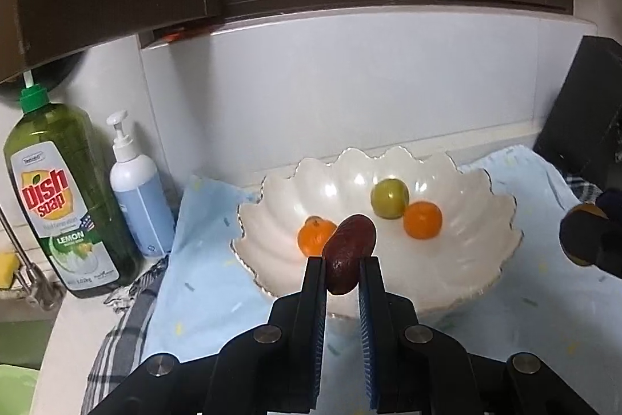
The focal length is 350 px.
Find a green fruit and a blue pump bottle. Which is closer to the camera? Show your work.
Green fruit: pixel (389, 196), depth ≈ 41.4 cm
Blue pump bottle: pixel (140, 195), depth ≈ 34.8 cm
Comparison: 34.8 < 41.4
Closer to the camera: blue pump bottle
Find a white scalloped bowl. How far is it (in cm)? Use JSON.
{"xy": [472, 246], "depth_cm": 35.0}
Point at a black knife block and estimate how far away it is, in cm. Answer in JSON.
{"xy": [598, 126], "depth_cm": 40.5}
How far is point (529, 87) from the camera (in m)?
0.535
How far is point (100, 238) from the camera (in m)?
0.319
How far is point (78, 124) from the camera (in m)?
0.290
